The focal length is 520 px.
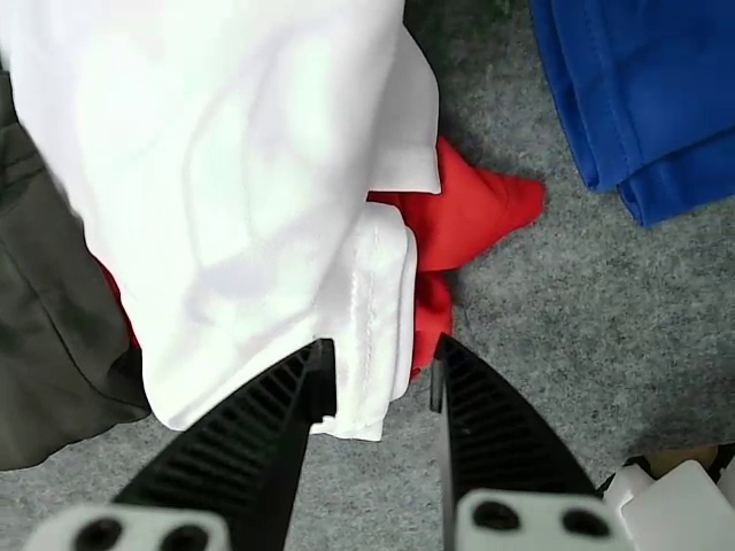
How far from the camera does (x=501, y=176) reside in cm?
20.8

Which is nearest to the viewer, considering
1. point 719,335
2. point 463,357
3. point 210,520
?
point 210,520

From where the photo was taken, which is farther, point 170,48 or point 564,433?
point 564,433

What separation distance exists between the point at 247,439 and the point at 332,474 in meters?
0.200

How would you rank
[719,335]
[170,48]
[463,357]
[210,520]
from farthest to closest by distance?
1. [719,335]
2. [170,48]
3. [463,357]
4. [210,520]

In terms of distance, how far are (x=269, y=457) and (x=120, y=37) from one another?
0.436 feet

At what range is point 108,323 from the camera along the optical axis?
0.735ft

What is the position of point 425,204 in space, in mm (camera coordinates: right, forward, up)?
(27, 196, 24)

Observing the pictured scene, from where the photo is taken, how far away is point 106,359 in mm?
224

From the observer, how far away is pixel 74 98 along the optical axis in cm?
17.4

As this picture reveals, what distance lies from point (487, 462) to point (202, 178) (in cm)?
11.3

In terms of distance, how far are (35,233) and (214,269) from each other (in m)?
0.086

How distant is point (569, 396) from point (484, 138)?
0.425 ft

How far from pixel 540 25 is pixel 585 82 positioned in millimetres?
26

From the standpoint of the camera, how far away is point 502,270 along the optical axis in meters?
0.230

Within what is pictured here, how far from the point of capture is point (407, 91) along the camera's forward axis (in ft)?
0.589

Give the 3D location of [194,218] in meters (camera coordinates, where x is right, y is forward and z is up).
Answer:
(-0.049, 0.160, 0.015)

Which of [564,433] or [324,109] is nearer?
[324,109]

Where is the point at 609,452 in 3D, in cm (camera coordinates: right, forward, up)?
(12.6, 25.7, -9.0)

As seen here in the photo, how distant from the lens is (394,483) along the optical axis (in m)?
0.277

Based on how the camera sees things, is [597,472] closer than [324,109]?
No

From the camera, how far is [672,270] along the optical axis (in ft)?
0.732

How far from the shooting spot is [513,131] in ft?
0.685
